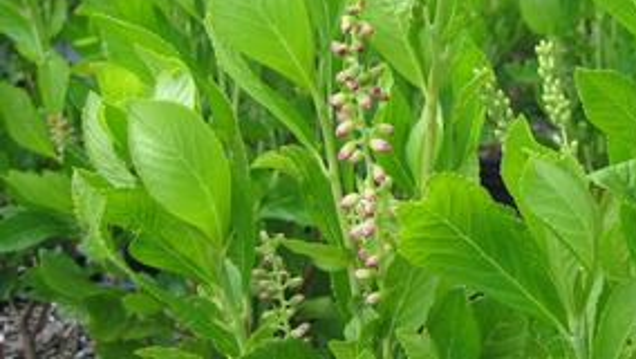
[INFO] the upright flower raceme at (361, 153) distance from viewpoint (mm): 690
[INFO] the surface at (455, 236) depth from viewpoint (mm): 655
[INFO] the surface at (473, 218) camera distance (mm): 657
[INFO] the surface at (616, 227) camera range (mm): 686
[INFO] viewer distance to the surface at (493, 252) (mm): 663
